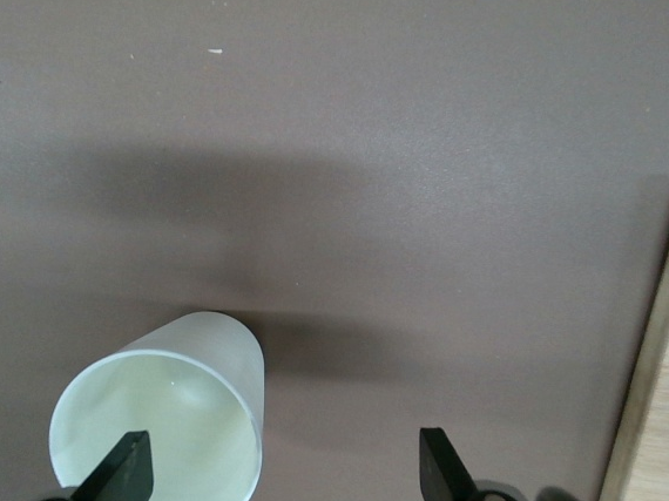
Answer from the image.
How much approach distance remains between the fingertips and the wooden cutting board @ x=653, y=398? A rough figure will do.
About 2 in, forward only.
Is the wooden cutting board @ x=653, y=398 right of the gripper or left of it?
Going by the photo, right.
